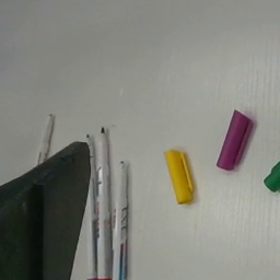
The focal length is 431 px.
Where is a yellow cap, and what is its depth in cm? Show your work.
Pixel: (178, 176)
Opposite edges: (173, 149), (188, 204)
Apparent size = √((188 − 173)² + (204 − 149)²) = 57 px
True size ≈ 4.2 cm
Distance from the camera = focal length × true size ÷ apparent size = 431 × 4.2 ÷ 57 = 31.8 cm
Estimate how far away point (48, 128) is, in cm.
43.8
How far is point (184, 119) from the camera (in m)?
0.337
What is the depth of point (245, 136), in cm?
30.0
